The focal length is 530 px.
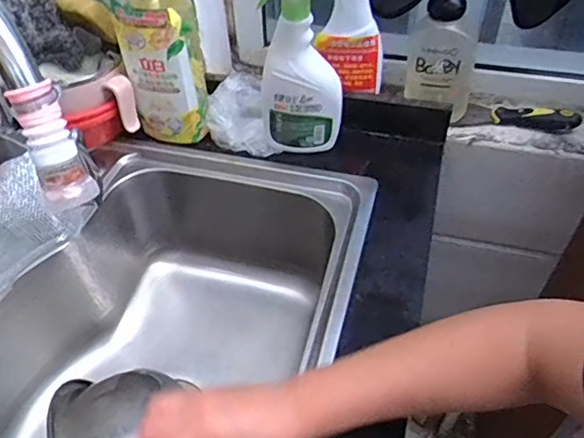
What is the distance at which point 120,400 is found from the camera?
0.49m

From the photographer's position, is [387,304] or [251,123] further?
[251,123]

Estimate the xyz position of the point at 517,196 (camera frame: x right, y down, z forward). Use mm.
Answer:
(314, -32, 752)

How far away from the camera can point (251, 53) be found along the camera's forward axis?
2.837ft

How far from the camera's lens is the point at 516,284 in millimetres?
889

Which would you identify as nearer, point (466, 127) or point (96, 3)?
point (96, 3)

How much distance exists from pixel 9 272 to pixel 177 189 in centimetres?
28.2

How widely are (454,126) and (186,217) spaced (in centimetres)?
40.1

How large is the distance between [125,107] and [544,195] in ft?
1.90

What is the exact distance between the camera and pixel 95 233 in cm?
70.8

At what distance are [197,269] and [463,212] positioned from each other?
1.331 ft

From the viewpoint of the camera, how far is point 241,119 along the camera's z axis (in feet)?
2.43

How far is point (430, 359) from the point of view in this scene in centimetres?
40.0

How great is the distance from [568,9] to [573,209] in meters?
0.27

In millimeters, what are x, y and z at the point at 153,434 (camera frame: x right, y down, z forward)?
(-105, 162, 396)

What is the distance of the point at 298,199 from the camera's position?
682mm

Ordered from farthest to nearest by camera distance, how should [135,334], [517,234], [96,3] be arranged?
[517,234]
[135,334]
[96,3]

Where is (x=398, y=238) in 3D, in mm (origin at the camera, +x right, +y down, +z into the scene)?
(123, 22, 618)

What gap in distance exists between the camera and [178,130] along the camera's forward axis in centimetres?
71.8

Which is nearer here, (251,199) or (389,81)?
(251,199)

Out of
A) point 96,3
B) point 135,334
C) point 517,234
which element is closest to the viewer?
point 96,3

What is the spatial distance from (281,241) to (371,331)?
0.24 meters

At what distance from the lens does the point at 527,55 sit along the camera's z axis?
90.8 cm
